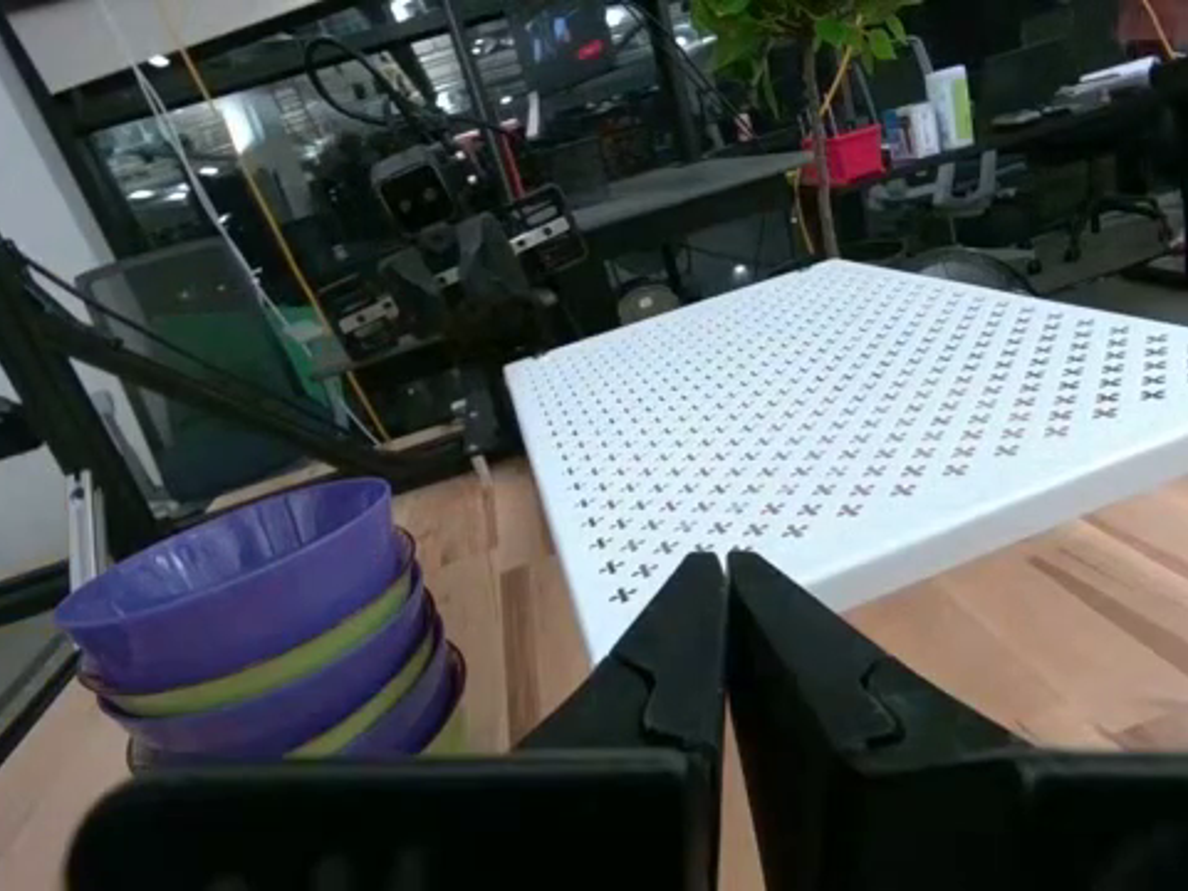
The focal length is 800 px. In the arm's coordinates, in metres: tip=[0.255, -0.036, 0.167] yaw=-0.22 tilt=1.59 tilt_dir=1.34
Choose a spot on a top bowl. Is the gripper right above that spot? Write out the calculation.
Top bowl: pixel (219, 597)
Spot straight below the gripper: below the image
Offset right in the image ≈ -0.161 m
Offset up in the image ≈ 0.124 m
Image right, in the arm's axes = (cos(yaw), sin(yaw)) = (cos(-0.22), sin(-0.22)) = (0.976, -0.218)
Image up, in the arm's axes = (-sin(yaw), cos(yaw)) = (0.218, 0.976)
Move = offset right × image right + offset up × image up = -0.161 × (0.976, -0.218) + 0.124 × (0.218, 0.976) = (-0.130, 0.156) m
Target = tip + move = (0.255, -0.036) + (-0.130, 0.156) = (0.125, 0.120) m
Distance to move = √((-0.130)² + 0.156²) = 0.203 m
Lined up (within 0.02 m)? 0.203 ≥ 0.02, so no
